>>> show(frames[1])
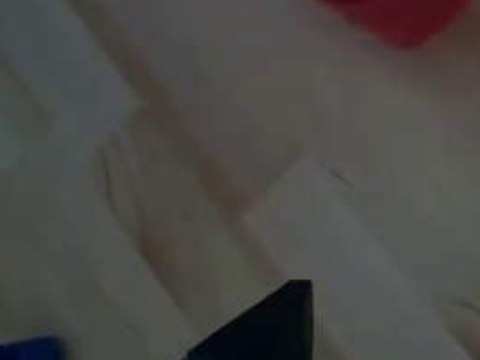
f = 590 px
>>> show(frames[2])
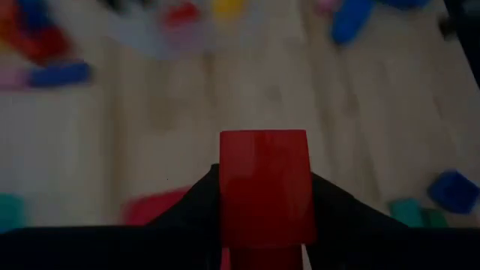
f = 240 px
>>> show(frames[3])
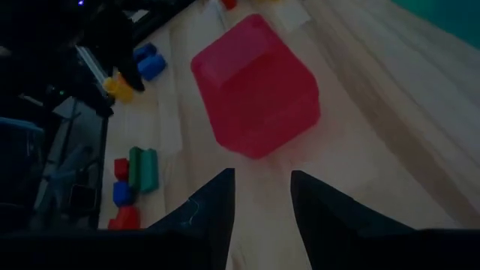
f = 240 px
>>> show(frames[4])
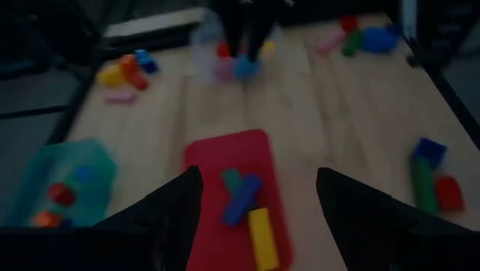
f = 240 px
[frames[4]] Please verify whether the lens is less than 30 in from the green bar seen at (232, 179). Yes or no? yes
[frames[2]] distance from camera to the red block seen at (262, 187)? 3.3 in
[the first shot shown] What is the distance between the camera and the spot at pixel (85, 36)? 12.9 in
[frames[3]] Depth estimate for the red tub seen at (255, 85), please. 14.9 in
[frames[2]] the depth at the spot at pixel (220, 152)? 3.5 in
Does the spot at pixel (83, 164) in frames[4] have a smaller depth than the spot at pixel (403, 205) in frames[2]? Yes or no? no
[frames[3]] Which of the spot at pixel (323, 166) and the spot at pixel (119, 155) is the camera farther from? the spot at pixel (119, 155)
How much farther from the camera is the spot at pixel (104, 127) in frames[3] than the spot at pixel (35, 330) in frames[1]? 9.0 in
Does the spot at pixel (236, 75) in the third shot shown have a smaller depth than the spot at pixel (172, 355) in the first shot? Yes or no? no
